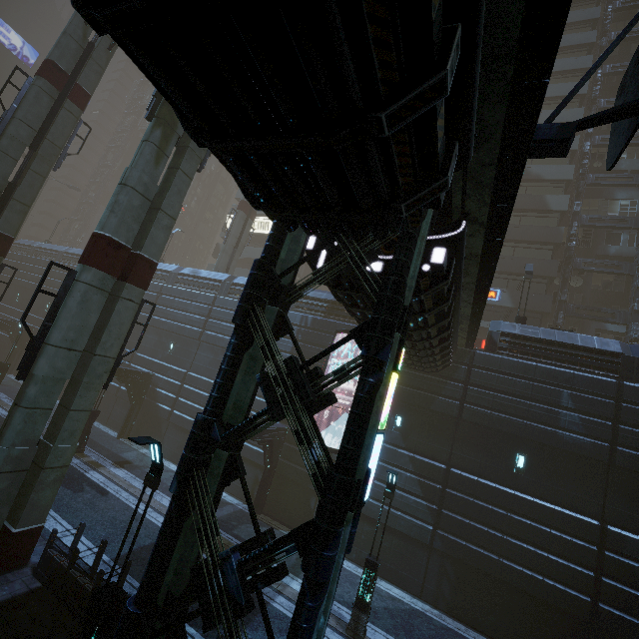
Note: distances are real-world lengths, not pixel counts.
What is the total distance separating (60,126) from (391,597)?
93.0ft

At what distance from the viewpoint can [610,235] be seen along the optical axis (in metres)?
27.3

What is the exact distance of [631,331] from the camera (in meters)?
22.9

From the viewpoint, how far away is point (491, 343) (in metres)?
16.9

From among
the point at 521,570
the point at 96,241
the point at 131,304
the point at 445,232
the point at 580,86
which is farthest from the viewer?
the point at 521,570

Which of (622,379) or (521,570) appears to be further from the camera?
(622,379)

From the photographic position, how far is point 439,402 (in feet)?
54.3

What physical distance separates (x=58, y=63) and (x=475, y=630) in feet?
109

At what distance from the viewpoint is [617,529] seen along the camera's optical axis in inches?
506

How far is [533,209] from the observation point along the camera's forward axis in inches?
1069

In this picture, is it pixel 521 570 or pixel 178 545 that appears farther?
pixel 521 570

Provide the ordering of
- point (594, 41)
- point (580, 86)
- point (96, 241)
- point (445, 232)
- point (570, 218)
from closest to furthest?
1. point (580, 86)
2. point (445, 232)
3. point (96, 241)
4. point (570, 218)
5. point (594, 41)

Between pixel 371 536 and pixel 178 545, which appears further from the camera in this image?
pixel 371 536

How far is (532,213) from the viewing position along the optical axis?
90.0ft

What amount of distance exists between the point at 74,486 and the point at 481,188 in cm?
1988

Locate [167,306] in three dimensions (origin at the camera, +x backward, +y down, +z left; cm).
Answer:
(-2603, -110, 1241)

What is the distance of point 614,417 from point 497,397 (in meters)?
4.59

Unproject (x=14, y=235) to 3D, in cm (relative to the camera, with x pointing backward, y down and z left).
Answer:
(-1617, -427, 1544)

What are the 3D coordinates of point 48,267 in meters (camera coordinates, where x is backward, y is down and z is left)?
(-9.06, -1.49, 7.69)

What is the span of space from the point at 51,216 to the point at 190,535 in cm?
8976

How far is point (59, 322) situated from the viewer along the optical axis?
9398 millimetres

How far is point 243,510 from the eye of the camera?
58.6 feet

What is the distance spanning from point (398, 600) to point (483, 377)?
10.8 metres
